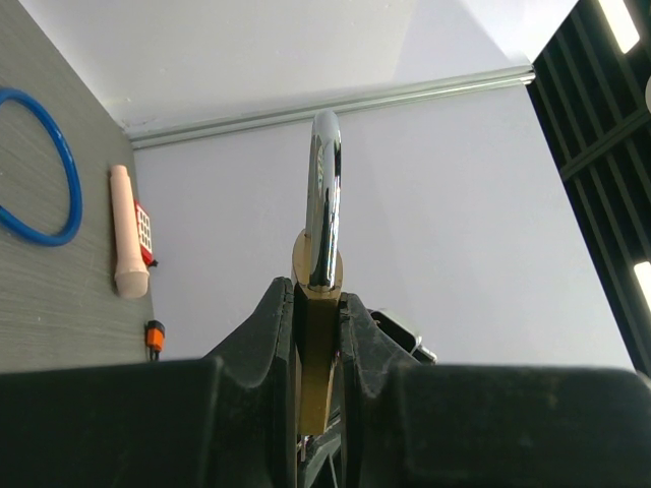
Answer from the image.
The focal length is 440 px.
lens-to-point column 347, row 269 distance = 0.915 meters
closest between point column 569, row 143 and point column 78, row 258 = point column 78, row 258
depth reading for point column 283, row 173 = 0.966 meters
